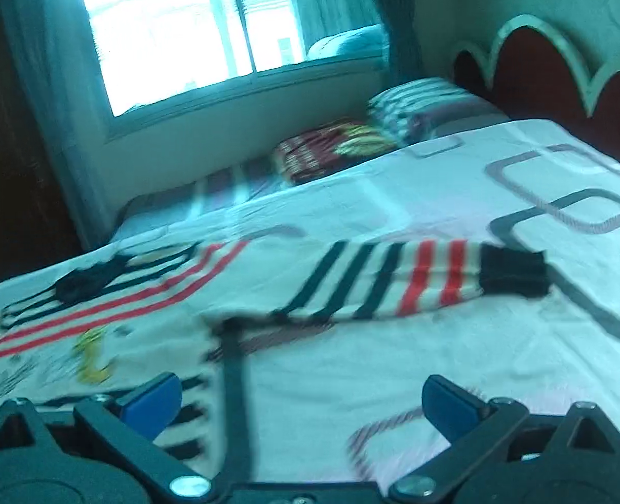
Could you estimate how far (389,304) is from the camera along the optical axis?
14.13 inches

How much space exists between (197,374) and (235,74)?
6.517ft

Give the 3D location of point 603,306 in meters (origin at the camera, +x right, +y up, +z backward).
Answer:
(0.287, -0.045, -0.290)

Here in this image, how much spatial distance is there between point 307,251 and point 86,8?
6.561ft

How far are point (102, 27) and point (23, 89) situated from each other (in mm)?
531

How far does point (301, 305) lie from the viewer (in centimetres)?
38.6

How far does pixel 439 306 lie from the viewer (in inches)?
13.50

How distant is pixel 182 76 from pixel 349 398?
6.819 ft

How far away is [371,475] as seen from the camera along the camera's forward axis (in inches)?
8.42

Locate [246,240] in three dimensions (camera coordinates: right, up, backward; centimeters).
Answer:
(-9.0, 1.6, -54.0)

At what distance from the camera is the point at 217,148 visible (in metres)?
1.976

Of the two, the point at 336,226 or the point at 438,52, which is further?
the point at 438,52

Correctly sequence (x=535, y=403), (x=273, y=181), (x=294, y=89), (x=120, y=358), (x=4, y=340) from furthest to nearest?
(x=294, y=89)
(x=273, y=181)
(x=4, y=340)
(x=120, y=358)
(x=535, y=403)

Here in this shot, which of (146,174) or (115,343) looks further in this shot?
(146,174)

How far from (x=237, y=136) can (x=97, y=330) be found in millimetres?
1720

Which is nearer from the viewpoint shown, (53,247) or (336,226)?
(336,226)

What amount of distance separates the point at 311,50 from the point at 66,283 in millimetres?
2419

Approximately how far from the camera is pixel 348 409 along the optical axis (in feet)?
0.874

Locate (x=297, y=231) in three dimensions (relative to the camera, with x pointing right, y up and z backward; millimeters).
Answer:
(-17, 29, -539)

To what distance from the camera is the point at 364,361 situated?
306mm

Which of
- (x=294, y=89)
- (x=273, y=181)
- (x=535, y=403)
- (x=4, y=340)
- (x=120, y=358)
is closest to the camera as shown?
(x=535, y=403)

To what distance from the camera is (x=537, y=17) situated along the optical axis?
4.044 feet

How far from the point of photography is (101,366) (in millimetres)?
359
